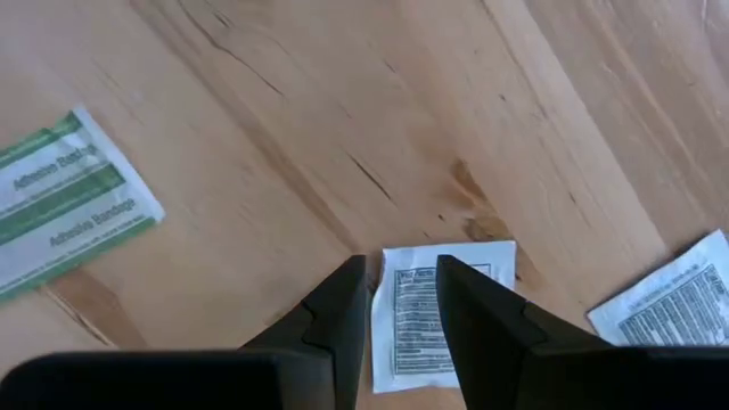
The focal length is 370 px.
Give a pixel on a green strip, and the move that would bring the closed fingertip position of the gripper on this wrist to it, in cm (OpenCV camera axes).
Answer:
[68, 205], offset (-11.6, -1.8, 1.8)

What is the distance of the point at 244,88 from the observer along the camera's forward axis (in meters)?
0.123

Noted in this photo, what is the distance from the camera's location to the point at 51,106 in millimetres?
120

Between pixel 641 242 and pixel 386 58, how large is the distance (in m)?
0.125

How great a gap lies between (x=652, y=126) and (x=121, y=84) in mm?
189

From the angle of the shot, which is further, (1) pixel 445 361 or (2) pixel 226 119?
(1) pixel 445 361

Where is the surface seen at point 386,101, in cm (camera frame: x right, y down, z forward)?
(0.5, -3.6, 12.9)

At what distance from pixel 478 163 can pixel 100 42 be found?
13.2cm

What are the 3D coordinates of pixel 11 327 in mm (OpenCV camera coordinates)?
(-133, 45, 136)

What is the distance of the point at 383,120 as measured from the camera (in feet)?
0.426

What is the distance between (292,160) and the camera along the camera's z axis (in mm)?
130

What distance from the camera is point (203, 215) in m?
0.132

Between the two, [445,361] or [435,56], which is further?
[445,361]

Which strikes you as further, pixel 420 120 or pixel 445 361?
pixel 445 361

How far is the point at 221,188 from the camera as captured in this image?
0.131 meters

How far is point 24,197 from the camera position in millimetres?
126

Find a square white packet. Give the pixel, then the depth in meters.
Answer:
(417,318), 0.148 meters

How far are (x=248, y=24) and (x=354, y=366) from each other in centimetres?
10.7

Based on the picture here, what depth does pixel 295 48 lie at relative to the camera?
0.400 feet
